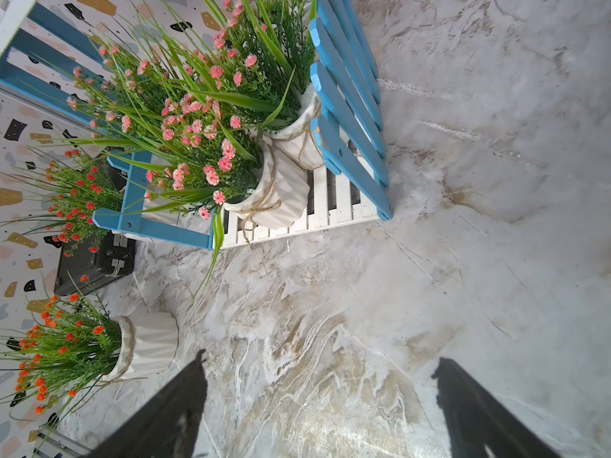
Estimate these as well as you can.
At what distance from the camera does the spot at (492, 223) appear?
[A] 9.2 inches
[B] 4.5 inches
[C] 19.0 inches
[A]
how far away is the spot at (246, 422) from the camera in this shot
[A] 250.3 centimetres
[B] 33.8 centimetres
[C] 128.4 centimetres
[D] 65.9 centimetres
[B]
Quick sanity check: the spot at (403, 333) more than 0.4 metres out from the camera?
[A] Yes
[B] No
[B]
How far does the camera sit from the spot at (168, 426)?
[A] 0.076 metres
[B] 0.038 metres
[A]
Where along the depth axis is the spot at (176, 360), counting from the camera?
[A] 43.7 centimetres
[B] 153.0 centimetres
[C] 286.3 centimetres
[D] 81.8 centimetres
[A]
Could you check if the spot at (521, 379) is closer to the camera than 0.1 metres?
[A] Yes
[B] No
[B]
